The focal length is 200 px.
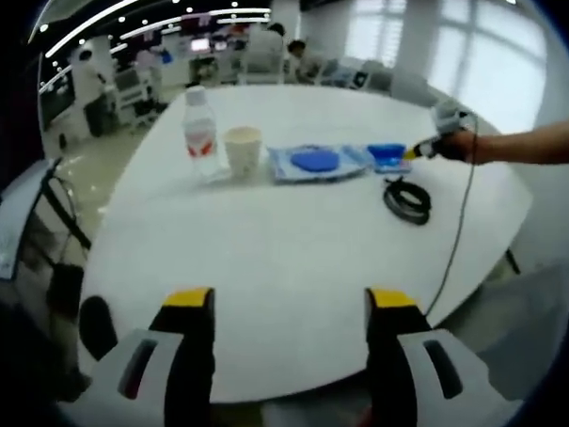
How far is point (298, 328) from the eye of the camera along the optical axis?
0.20m

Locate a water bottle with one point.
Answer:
(198, 132)

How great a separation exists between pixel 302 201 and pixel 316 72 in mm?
2469

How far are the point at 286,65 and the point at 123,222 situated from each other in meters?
2.51

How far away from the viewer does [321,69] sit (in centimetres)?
200.6

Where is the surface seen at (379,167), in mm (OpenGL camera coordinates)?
(221, 105, -418)

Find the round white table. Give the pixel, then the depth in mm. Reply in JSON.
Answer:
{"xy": [264, 258], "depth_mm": 261}

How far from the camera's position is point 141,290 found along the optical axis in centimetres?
20.5

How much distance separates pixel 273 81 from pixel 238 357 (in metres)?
2.54

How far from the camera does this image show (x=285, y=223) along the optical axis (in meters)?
0.30

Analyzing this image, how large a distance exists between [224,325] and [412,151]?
50.8 centimetres

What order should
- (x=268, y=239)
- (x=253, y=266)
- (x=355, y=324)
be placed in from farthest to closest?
1. (x=268, y=239)
2. (x=253, y=266)
3. (x=355, y=324)

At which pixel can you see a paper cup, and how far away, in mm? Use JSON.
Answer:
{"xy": [244, 152], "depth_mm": 320}

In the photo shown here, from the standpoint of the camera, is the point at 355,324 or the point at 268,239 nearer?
the point at 355,324

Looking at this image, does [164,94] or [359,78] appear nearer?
[359,78]

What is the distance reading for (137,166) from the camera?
0.38 metres

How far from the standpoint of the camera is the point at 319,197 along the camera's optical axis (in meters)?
0.35

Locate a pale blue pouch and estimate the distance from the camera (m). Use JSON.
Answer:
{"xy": [311, 162], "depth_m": 0.399}

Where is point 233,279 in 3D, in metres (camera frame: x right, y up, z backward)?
(-0.064, -0.084, -0.237)

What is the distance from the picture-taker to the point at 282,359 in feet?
0.57

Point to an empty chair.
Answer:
(10, 221)

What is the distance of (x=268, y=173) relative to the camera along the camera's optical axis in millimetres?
384

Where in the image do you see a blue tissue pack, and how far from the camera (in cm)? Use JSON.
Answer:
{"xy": [385, 155], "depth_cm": 43.7}
